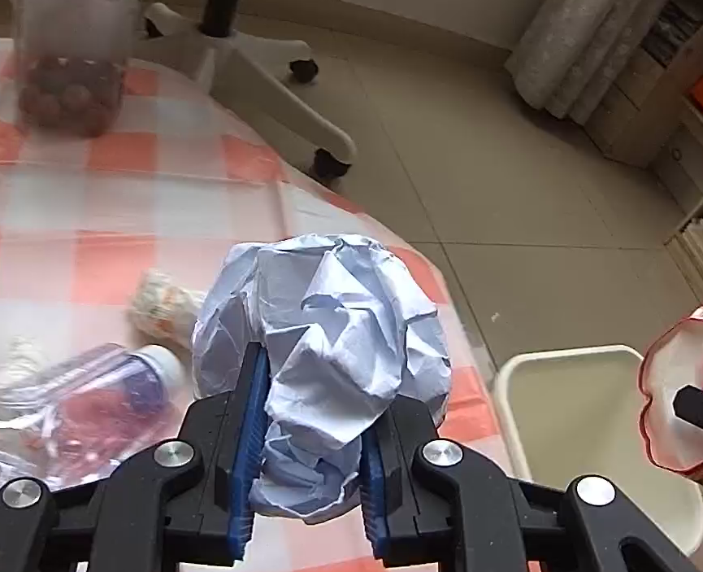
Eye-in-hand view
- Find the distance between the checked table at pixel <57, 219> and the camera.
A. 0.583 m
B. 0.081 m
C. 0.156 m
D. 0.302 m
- D
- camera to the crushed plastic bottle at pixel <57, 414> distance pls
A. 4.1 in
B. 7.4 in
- B
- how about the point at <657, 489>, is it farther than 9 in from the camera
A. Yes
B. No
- A
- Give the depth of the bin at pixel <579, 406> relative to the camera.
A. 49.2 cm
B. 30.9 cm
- A
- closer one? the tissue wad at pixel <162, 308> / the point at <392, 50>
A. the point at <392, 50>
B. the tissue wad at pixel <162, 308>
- B
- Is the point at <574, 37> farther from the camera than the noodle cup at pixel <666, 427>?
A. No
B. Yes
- B
